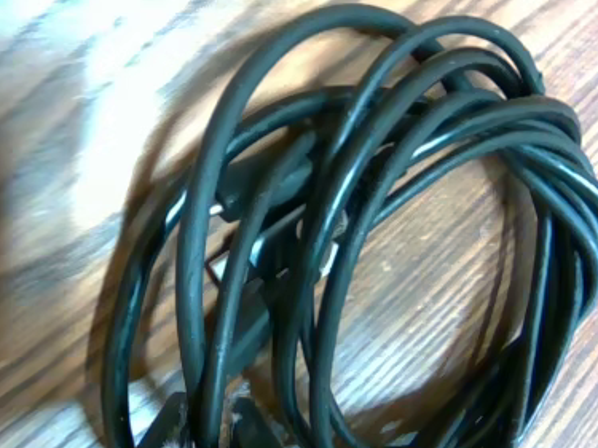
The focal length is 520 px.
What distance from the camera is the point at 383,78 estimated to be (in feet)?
0.350

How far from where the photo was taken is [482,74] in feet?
0.445

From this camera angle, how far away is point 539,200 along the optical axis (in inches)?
5.95

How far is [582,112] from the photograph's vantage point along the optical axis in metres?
0.165

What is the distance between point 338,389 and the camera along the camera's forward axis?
0.443ft

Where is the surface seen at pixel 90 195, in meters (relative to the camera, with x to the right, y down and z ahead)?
(-0.036, -0.005, 0.086)

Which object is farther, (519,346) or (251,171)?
(519,346)

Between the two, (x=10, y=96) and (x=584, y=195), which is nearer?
(x=10, y=96)

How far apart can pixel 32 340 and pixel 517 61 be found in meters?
0.124

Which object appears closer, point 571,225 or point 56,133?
point 56,133

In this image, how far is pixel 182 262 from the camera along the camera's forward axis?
88 millimetres

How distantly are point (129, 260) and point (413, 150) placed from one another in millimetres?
59

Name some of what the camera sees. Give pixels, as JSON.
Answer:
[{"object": "coil", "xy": [426, 188]}]

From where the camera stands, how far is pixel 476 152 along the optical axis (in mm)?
123

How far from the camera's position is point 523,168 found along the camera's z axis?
142 millimetres

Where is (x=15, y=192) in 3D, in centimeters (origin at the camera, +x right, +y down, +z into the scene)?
(-4.6, -0.5, 7.9)

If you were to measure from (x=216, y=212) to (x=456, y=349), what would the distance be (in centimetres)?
9.4
